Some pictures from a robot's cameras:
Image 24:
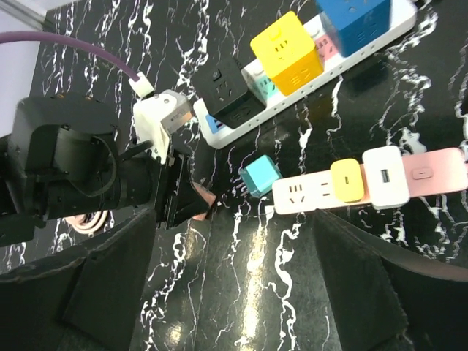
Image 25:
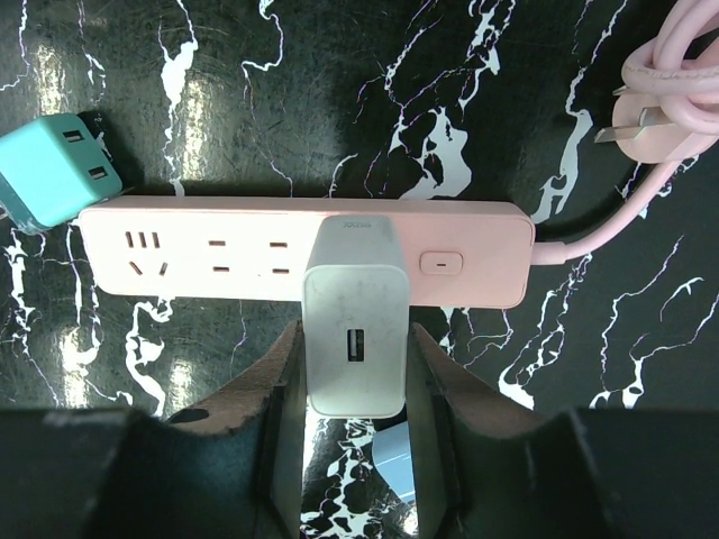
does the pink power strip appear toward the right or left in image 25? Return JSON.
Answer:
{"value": "left"}
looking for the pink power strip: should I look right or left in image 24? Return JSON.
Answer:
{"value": "right"}
